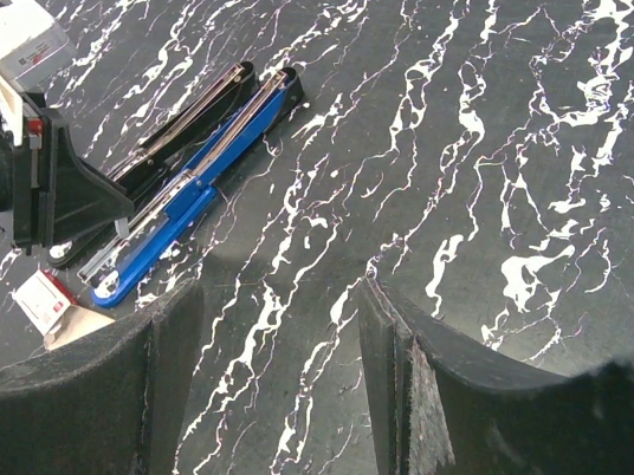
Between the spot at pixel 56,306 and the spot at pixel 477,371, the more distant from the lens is the spot at pixel 56,306.
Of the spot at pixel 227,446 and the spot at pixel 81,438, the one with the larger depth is the spot at pixel 227,446.
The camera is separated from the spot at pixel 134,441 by 8.3 centimeters.
